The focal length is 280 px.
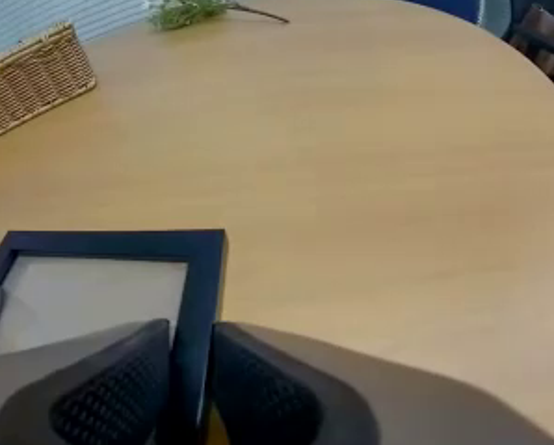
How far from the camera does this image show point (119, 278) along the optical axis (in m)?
0.121

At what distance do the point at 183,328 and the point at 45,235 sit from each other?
0.098 meters

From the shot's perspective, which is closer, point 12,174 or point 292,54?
point 12,174

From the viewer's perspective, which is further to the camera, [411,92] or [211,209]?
[411,92]

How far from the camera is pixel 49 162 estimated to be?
198mm

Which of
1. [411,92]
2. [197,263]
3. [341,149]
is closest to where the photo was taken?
[197,263]

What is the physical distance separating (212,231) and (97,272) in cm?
6.2

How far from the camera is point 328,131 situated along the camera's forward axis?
0.194 meters

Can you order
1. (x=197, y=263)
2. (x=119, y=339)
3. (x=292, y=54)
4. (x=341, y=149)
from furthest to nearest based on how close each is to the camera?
(x=292, y=54) → (x=341, y=149) → (x=197, y=263) → (x=119, y=339)

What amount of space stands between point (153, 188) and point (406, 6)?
1.790 ft

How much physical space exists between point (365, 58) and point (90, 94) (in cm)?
34.3

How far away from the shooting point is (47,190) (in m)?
0.174

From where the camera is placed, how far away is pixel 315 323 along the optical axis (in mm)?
115

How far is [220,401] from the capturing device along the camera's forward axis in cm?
10.6

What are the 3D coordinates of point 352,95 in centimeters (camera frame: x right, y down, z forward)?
(6.6, -10.2, 22.3)

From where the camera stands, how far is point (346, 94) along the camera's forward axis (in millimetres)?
226

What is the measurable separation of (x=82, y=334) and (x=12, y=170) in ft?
0.723

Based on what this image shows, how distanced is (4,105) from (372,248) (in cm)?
43.6

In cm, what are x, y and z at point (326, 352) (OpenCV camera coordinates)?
(1.6, 4.1, 8.9)

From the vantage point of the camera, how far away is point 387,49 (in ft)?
0.938

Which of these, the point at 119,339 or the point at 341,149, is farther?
the point at 341,149

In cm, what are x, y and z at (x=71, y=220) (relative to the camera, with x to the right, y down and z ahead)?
(-13.3, 0.3, 15.2)

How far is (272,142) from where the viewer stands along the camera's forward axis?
190 mm
